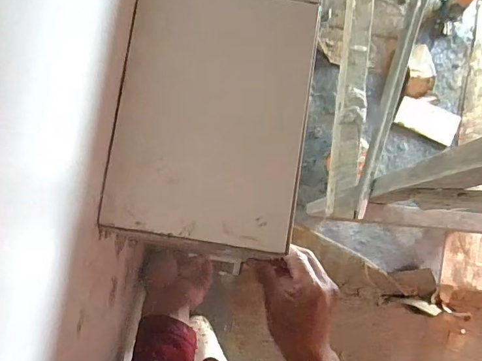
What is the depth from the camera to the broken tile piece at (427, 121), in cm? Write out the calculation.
Opposite edges: (399, 106), (457, 133)
Physical size across the line of sight: about 19.8 cm
Size in the image = sqrt((457 - 399)^2 + (133 - 106)^2) = 64 px
Focal length: about 420 px
Distance from the camera = focal length * physical size / size in the image = 420 * 19.8 / 64 = 129.9 cm
